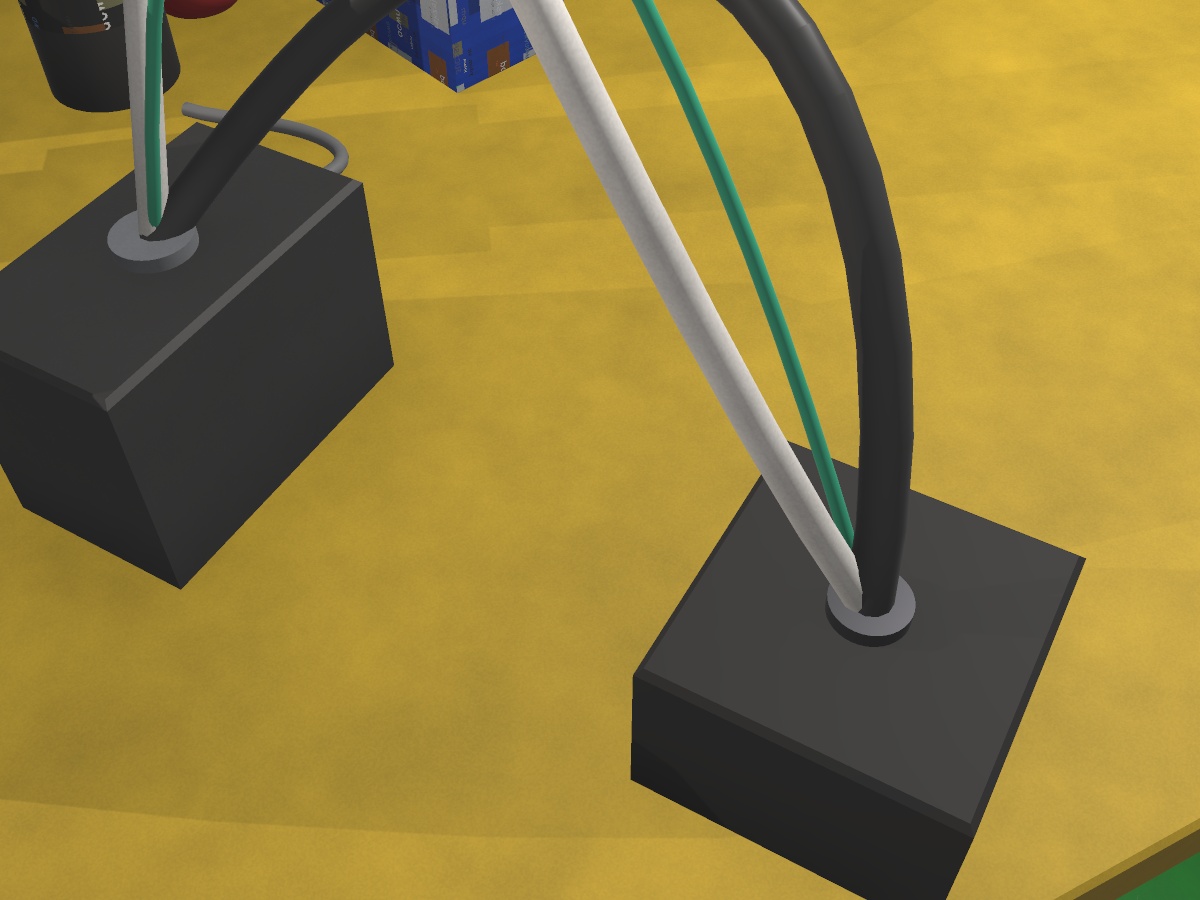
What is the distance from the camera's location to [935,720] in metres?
0.33

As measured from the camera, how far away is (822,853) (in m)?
0.35

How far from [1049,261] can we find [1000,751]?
0.27 metres

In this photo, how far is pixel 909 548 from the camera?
0.36 meters

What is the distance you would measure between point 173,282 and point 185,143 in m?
0.07

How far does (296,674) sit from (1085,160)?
0.40m

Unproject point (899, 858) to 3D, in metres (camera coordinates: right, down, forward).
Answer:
(0.075, 0.102, 0.331)

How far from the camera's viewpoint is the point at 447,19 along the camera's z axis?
586mm

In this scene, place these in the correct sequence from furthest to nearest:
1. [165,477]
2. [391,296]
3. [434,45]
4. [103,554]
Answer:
1. [434,45]
2. [391,296]
3. [103,554]
4. [165,477]

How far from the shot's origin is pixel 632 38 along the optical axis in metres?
0.65

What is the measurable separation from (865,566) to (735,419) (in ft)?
0.20

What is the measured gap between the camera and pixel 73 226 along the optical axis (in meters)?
0.41

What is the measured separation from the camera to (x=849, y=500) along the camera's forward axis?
0.37 m

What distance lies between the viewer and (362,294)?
454 mm

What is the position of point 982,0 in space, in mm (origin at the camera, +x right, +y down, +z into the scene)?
(193, -227, 666)

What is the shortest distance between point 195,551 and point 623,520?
0.14 metres

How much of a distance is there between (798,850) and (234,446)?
0.21m

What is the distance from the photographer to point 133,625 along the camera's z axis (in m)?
0.42

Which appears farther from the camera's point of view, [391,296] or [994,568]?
[391,296]

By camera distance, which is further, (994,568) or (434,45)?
(434,45)

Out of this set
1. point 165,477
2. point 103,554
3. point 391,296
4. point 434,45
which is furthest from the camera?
point 434,45

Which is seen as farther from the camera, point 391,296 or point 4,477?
point 391,296

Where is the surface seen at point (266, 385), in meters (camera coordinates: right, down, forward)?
(-0.107, -0.021, 0.424)
